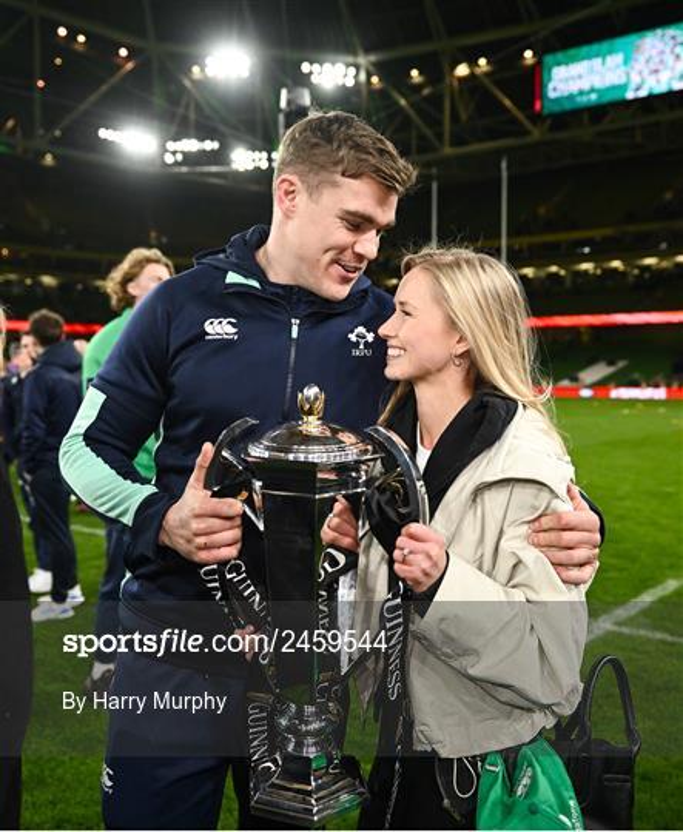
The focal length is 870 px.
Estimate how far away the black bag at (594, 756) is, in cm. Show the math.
Edges: (596, 659), (630, 829)
Real size ≈ 35.3 cm
Apparent size = √((630 - 596)² + (829 - 659)²) = 173 px
Depth = focal length · real size / apparent size = 870 · 35.3 / 173 = 177.5 cm
